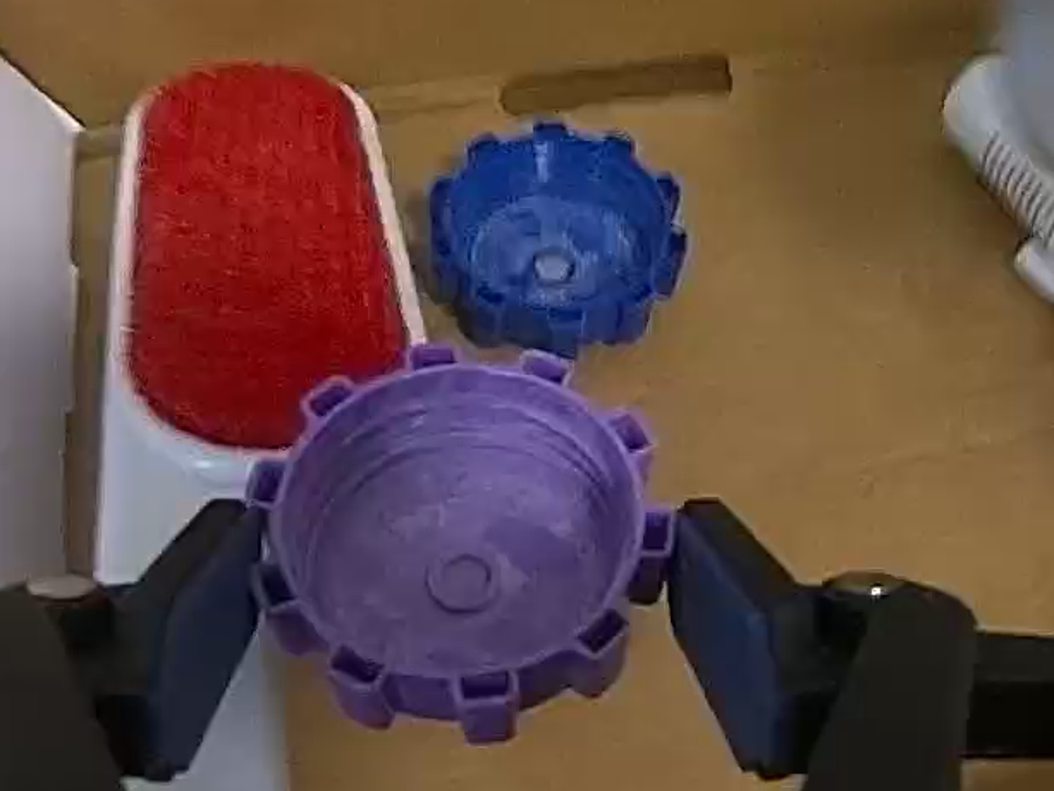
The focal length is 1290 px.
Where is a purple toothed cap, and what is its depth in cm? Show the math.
Location: (458, 549)
Endpoints: (265, 525), (659, 566)
Size in pixels = √((659 - 265)² + (566 - 525)²) = 396 px
Physical size ≈ 4.5 cm
Distance = focal length × physical size / size in pixels = 1290 × 4.5 / 396 = 14.7 cm
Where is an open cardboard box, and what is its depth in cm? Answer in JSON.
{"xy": [910, 446], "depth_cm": 25.7}
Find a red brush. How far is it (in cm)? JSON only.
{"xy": [265, 248], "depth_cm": 23.1}
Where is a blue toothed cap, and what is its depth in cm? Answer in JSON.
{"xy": [557, 239], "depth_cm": 26.8}
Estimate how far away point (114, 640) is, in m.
0.106
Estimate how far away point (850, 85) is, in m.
0.323
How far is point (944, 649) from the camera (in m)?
0.091
